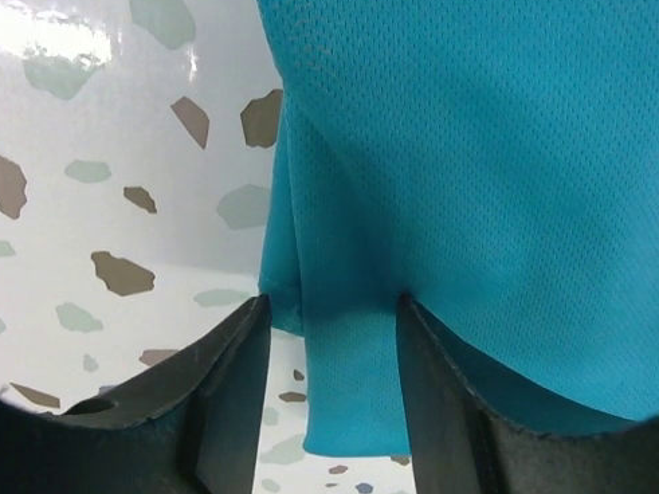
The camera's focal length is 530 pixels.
If you measured from the camera, would the surface at (269, 167) or the surface at (446, 116) be closer?
=> the surface at (446, 116)
Checking: how far is the surface at (341, 168) from my camera right now? Roughly is fine.
=> around 5 in
Estimate how far from the lens the surface at (175, 171) is. Roughly is fine.
=> around 6 in
